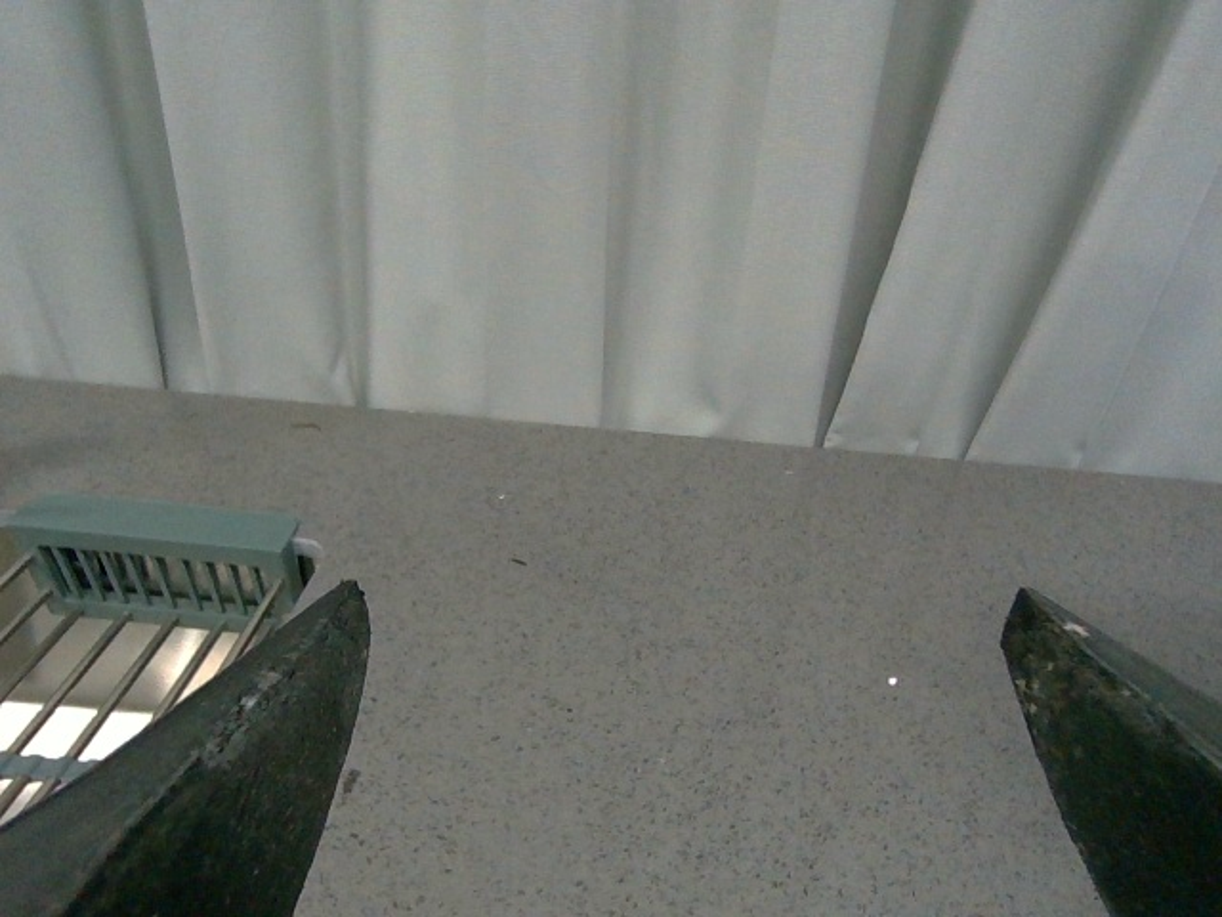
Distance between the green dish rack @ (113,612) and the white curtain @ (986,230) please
Estimated: 67.0 centimetres.
